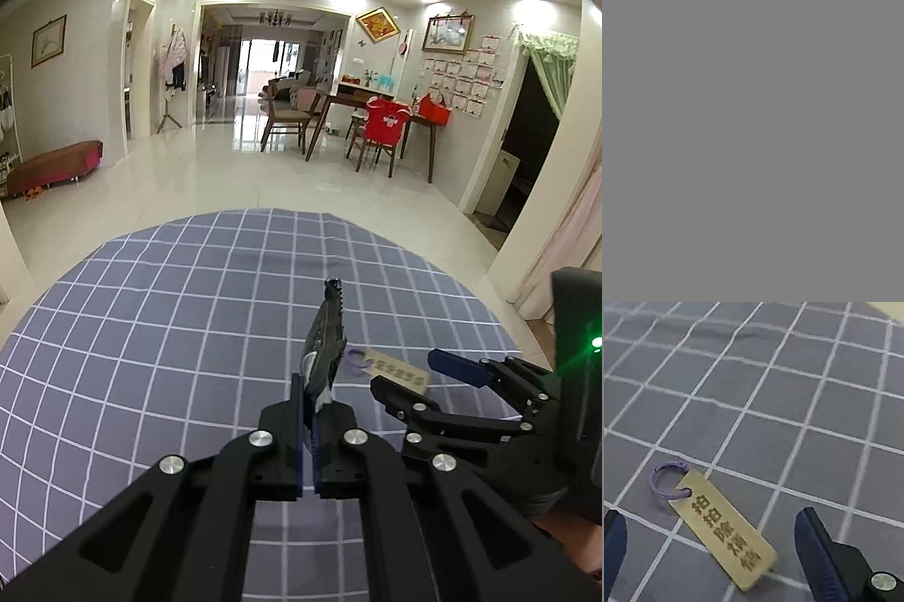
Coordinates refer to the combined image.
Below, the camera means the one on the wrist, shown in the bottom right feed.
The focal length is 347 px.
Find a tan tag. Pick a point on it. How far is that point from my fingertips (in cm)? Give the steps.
Where the fingertips would meet: at (712, 522), depth ≈ 12.9 cm
Tan tag: at (725, 531), depth ≈ 13.5 cm
Forward = object depth - fingertip depth = 13.5 - 12.9 = 0.6 cm
Right of the fingertips ≈ 0.5 cm
Down from the fingertips ≈ 0.5 cm
Total distance = sqrt(forward^2 + right^2 + down^2) = sqrt(0.6^2 + 0.5^2 + 0.5^2) = 0.9 cm
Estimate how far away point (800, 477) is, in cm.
14.7
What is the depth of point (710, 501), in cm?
14.6
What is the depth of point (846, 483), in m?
0.140
